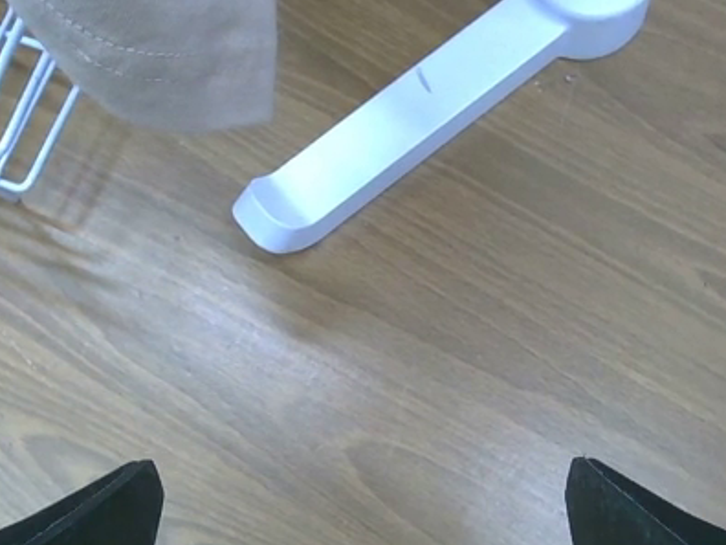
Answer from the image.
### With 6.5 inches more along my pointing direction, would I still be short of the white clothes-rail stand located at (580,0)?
Yes.

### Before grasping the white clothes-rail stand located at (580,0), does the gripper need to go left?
No.

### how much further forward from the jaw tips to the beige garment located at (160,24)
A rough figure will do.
3 inches.

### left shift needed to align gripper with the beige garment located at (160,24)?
Yes.

